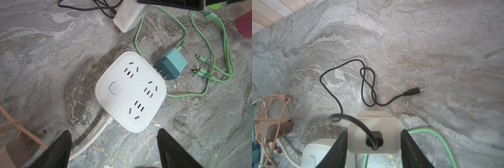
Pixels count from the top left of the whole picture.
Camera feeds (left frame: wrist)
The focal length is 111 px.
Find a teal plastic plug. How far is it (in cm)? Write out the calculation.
Position in the image: (171, 65)
Edges: (162, 55), (180, 73)
Size in the image = sqrt((180 - 162)^2 + (73 - 55)^2) = 25 px
Real size ≈ 4.3 cm
Distance from the camera = focal length * real size / size in the image = 111 * 4.3 / 25 = 19.1 cm
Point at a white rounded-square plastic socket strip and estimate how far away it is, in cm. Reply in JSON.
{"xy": [130, 92], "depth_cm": 16.6}
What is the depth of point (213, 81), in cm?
24.5
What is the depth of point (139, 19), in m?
0.191
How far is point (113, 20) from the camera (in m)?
0.197
